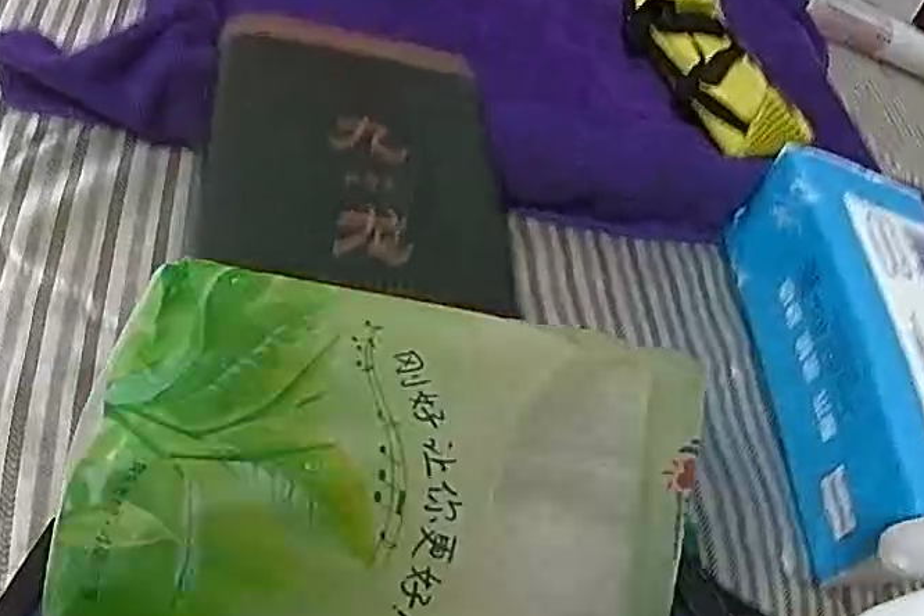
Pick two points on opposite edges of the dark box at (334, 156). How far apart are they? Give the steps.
True size ≈ 7.7 cm
Edges: (210, 133), (501, 189)
Size in the image = sqrt((501 - 210)^2 + (189 - 133)^2) = 296 px
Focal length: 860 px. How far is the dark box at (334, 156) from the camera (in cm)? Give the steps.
Depth = focal length * true size / size in the image = 860 * 7.7 / 296 = 22.4 cm
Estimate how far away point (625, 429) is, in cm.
10.0
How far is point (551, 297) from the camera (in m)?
0.295
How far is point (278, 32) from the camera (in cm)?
23.4
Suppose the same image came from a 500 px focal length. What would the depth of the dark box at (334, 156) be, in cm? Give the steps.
Depth = focal length * true size / size in the image = 500 * 7.7 / 296 = 13.0 cm
